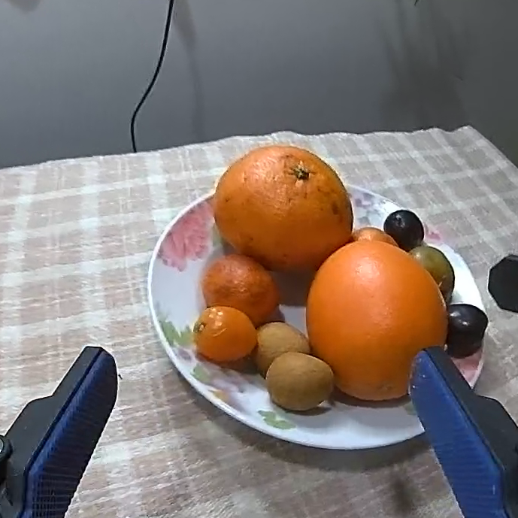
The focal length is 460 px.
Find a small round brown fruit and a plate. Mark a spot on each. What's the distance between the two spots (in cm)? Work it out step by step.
Small round brown fruit: at (300, 383), depth ≈ 17.5 cm
Plate: at (349, 424), depth ≈ 18.0 cm
Gap in the image plane ≈ 3.1 cm
Depth gap = 18.0 − 17.5 = 0.5 cm
Straight-line distance = √(gap in the image plane² + depth gap²) = √(3.1² + 0.5²) = 3.1 cm
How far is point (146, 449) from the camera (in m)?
0.182
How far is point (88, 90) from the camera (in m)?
0.454
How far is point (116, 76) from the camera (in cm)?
45.6
